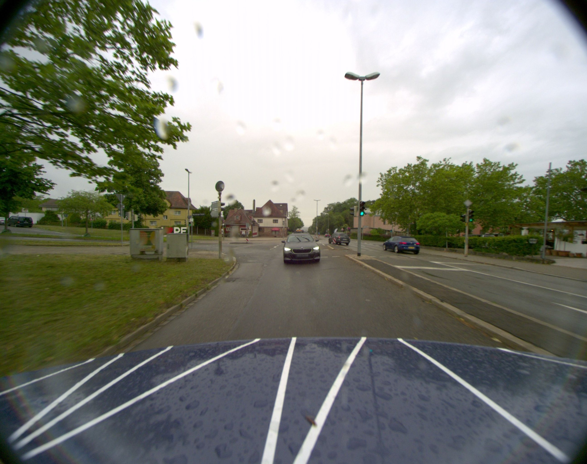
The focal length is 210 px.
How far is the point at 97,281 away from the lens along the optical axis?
19.2ft

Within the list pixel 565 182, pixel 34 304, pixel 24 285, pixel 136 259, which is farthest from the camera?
pixel 565 182

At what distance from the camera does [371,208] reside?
30.2 m

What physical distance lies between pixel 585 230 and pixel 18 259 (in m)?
34.8

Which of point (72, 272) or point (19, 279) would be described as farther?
point (72, 272)

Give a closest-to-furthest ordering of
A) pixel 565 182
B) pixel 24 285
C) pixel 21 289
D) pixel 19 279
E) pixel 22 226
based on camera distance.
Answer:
pixel 21 289 → pixel 24 285 → pixel 19 279 → pixel 565 182 → pixel 22 226

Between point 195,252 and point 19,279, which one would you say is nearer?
point 19,279

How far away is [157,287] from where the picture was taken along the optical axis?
5.73 m

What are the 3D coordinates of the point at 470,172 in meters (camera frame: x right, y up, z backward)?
(23.70, 8.26, -27.76)

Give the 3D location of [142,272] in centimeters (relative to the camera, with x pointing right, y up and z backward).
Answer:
(-543, -137, -734)

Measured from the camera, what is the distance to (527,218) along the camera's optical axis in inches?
1063

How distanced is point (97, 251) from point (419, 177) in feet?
110

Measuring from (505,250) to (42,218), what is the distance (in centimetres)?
7637

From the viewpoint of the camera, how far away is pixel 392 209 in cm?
2661

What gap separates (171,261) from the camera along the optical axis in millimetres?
8935

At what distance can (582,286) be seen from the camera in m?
7.48

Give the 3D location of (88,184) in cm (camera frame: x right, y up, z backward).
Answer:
(-568, 136, -568)

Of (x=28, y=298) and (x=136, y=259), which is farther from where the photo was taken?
(x=136, y=259)

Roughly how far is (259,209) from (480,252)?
5465 cm

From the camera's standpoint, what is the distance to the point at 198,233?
47289 mm

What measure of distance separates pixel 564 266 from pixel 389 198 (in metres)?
16.9

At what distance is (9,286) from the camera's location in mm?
4748

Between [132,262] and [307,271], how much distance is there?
7367 mm
